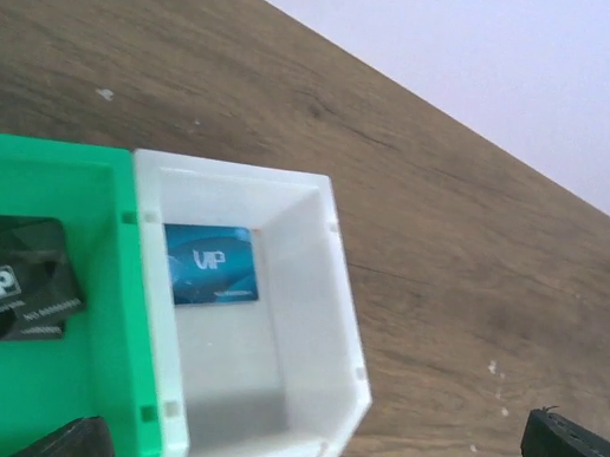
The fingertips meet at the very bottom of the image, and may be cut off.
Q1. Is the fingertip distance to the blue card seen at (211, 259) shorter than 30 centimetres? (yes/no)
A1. yes

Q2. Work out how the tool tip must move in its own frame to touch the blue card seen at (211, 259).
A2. left by 7.0 centimetres / down by 5.0 centimetres / forward by 21.5 centimetres

